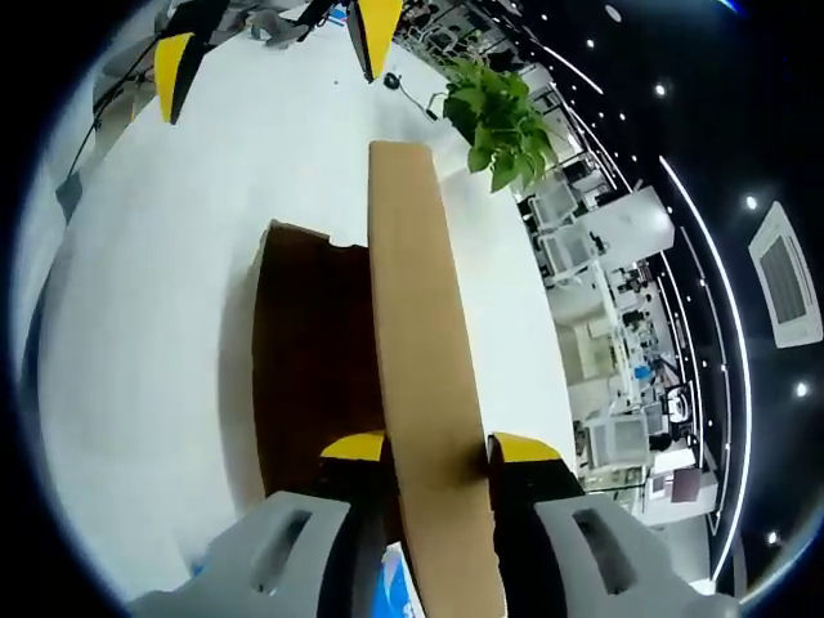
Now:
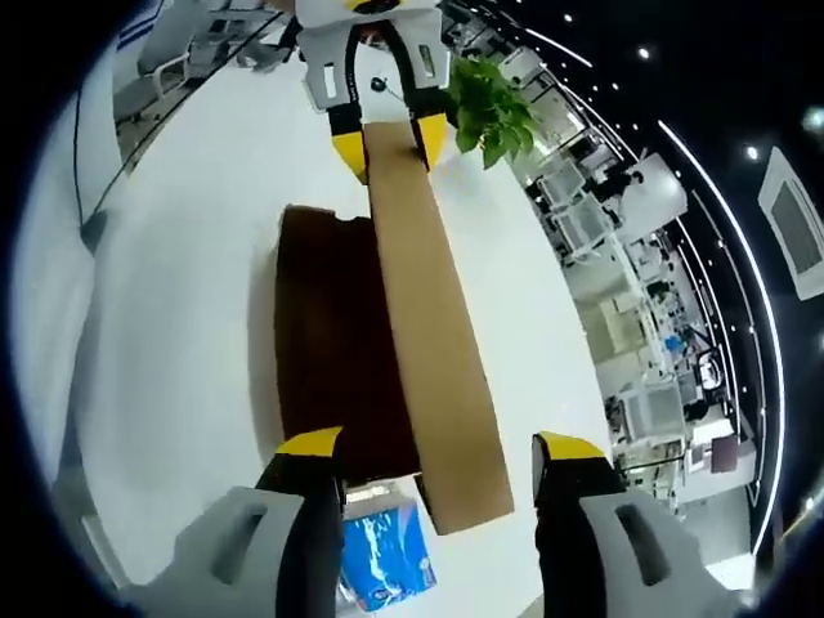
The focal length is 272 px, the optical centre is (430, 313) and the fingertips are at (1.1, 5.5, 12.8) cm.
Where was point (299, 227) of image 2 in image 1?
[285, 247]
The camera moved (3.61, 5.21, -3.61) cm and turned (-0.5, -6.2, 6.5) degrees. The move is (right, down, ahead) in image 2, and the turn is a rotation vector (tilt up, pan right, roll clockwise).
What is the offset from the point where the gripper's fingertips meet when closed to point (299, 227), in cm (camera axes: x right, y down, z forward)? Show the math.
Match in image 1: (285, 247)
Lens distortion: too large to triangulate
Estimated depth ≈ 25.1 cm
Right of the camera ≈ -13.8 cm
Down from the camera ≈ -9.0 cm
Offset = (right, down, depth) − fingertips = (-13.8, -9.0, 25.1) − (1.1, 5.5, 12.8) = (-14.9, -14.5, 12.3) cm
Between the fingers? no
